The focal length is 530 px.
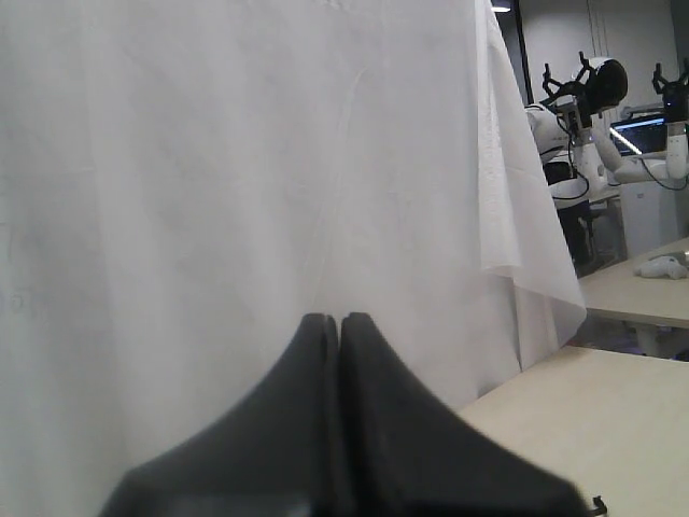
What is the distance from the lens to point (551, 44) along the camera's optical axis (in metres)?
4.155

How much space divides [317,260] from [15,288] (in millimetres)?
428

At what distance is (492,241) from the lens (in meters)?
1.114

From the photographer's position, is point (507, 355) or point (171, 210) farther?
point (507, 355)

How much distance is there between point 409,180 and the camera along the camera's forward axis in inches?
40.70

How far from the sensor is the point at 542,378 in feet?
3.727

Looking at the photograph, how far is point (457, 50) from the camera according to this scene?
3.759 ft

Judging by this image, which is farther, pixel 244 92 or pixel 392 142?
pixel 392 142

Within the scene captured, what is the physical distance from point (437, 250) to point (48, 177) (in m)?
0.694

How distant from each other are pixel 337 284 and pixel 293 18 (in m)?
0.454

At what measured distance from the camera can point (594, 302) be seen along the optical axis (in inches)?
67.72

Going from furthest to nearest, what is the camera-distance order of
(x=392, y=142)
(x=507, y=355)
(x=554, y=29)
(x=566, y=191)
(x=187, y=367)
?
(x=554, y=29), (x=566, y=191), (x=507, y=355), (x=392, y=142), (x=187, y=367)

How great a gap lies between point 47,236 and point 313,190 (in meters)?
0.401

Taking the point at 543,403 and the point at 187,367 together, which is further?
the point at 543,403

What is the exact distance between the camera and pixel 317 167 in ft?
2.959

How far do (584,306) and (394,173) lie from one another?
59.9cm

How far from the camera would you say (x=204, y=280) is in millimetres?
766

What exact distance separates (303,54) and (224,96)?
17.3cm

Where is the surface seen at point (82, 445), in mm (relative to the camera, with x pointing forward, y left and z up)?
(656, 319, -258)

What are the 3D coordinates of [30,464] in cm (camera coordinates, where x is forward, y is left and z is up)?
(62.0, 36.1, -26.7)

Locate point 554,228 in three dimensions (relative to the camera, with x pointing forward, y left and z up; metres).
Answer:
(1.188, -0.474, 0.012)

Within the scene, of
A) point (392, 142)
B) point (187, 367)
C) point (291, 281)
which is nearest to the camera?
point (187, 367)

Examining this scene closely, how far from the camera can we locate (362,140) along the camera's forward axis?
3.172 ft
